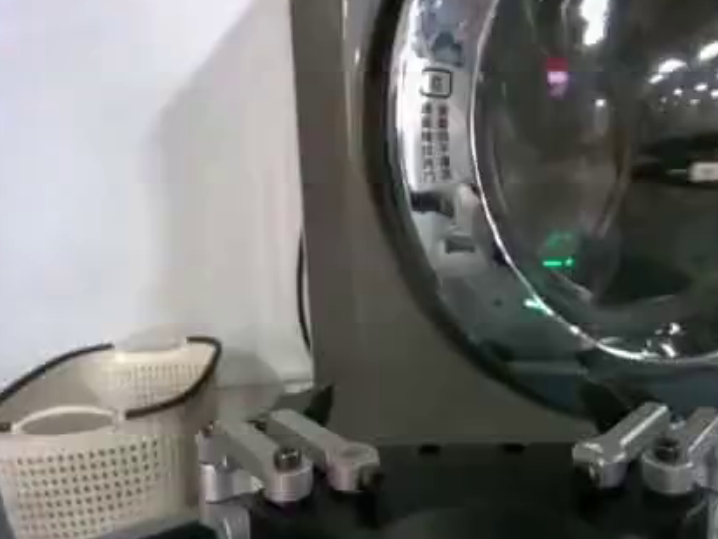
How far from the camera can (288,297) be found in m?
1.243

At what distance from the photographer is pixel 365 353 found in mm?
516

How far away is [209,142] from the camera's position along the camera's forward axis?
1.182 metres

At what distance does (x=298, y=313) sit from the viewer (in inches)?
49.28

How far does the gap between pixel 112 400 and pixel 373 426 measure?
703 mm

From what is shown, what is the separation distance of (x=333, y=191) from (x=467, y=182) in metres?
0.118

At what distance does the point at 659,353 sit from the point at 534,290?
0.139m

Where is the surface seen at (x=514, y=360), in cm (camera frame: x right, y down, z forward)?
(13.3, 7.7, 47.7)

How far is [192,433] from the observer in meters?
0.838

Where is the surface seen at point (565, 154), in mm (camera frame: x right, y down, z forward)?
(185, -103, 494)

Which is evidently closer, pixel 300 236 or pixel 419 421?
pixel 419 421

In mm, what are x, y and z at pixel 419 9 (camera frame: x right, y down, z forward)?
(46, -198, 432)

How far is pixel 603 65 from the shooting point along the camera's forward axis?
1.619ft

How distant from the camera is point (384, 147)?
46.3 cm

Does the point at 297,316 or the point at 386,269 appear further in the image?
the point at 297,316

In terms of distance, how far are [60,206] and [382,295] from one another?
901 mm

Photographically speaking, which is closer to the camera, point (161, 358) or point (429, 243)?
point (429, 243)

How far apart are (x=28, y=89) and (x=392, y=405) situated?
39.10 inches

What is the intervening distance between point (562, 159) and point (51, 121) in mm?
1012

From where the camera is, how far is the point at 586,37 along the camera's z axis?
48.5 centimetres

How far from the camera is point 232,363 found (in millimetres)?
1251
